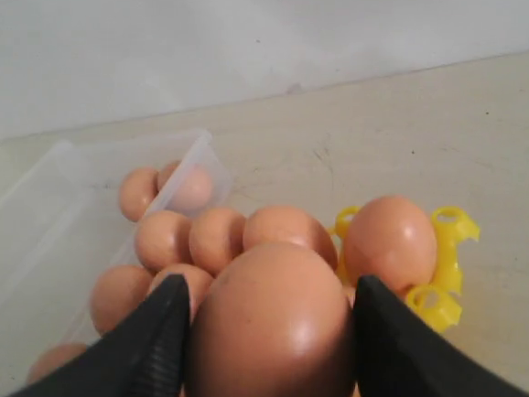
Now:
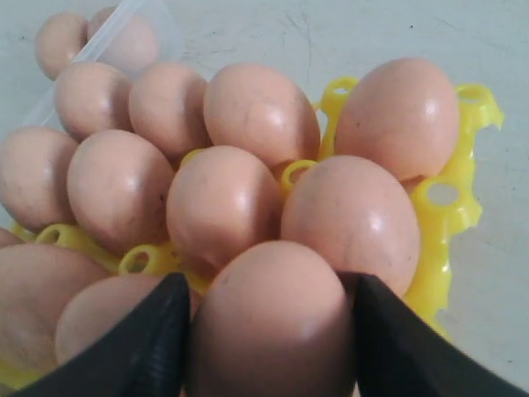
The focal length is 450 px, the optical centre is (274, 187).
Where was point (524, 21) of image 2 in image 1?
[505, 142]
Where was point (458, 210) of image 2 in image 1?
[440, 311]
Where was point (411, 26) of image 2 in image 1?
[413, 153]
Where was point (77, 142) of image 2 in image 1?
[152, 275]
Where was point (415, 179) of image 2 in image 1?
[407, 288]
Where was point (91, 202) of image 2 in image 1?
hidden
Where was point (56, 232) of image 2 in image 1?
hidden
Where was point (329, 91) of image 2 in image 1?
[340, 218]
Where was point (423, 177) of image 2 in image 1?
[412, 286]
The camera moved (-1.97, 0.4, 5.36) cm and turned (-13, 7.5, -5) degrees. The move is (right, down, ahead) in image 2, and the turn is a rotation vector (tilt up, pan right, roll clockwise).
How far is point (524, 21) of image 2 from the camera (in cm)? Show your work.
Same point in image 1: (505, 142)
Lens distortion: small
With the camera's turn undone = (505, 142) rotated by (13, -7.5, 5) degrees = (450, 58)
Shift in x = 450 - 524 = -74 px
Pixels from centre = 450 - 274 = 176 px
Depth = (focal length * move right - pixels from centre * move ahead) / shift = (450 * (-1.97) - 176 * 5.36) / (-74) = (-886.5 - 943.36) / (-74) = -1829.86 / (-74) = 24.7 cm
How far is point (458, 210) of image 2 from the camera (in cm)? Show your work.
Same point in image 1: (440, 311)
Lens distortion: small
With the camera's turn undone = (440, 311) rotated by (13, -7.5, 5) degrees = (365, 214)
Shift in x = 365 - 458 = -93 px
Pixels from centre = 365 - 274 = 91 px
Depth = (focal length * move right - pixels from centre * move ahead) / shift = (450 * (-1.97) - 91 * 5.36) / (-93) = (-886.5 - 487.76) / (-93) = -1374.26 / (-93) = 14.8 cm
